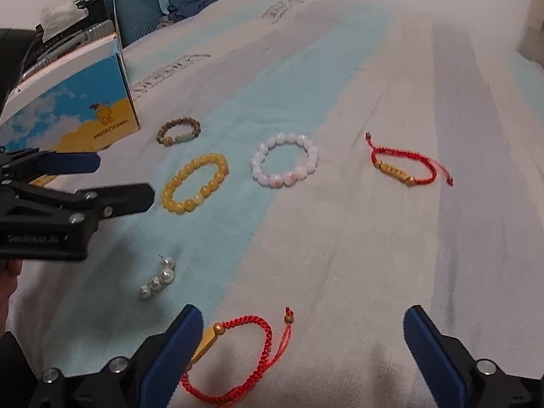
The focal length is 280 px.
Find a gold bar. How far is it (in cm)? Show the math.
Pixel: (388, 169)
Endpoints: (380, 165), (407, 179)
Size in pixels = sqrt((407 - 380)**2 + (179 - 165)**2) = 30 px
Physical size ~ 2.9 cm
Distance = focal length * physical size / size in pixels = 280 * 2.9 / 30 = 27.1 cm
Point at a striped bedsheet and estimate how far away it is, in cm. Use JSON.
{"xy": [527, 260], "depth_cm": 20.4}
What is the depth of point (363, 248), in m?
0.21
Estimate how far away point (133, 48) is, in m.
0.62
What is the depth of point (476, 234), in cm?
22.1
